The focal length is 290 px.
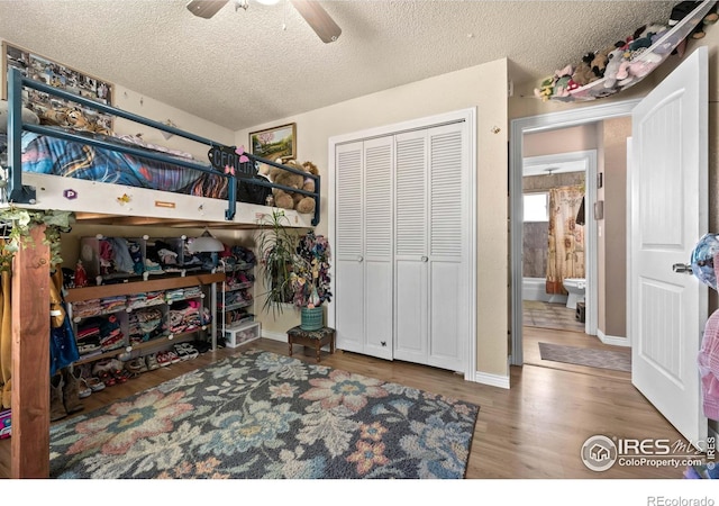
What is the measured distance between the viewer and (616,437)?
1.60m

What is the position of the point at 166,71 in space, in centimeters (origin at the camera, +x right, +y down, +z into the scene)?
(-154, -145, 236)

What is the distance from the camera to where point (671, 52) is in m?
1.73

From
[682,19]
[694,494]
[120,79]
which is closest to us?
[694,494]

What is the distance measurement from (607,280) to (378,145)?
2741 millimetres

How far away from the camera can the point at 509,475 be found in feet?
4.40

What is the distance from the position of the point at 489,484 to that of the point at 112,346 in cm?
272

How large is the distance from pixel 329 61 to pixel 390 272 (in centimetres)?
176

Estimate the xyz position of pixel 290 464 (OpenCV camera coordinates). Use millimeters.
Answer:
(-326, 999, 1389)

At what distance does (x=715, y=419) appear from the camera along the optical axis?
1373mm

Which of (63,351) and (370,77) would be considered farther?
(370,77)

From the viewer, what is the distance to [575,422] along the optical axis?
68.4 inches

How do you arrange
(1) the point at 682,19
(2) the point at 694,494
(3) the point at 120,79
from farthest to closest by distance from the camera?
(3) the point at 120,79, (1) the point at 682,19, (2) the point at 694,494

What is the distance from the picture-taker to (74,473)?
4.43 ft

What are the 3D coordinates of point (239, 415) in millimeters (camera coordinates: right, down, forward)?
(-732, 993, 1800)

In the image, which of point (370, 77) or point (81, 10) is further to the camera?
point (370, 77)

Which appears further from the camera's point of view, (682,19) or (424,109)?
(424,109)

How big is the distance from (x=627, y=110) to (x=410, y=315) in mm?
2323

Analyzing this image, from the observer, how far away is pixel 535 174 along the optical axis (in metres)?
5.38

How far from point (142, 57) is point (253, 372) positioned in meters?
2.55

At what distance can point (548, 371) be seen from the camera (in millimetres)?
2441

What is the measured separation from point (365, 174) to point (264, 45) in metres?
1.24

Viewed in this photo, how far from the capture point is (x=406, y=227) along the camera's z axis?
2584 millimetres
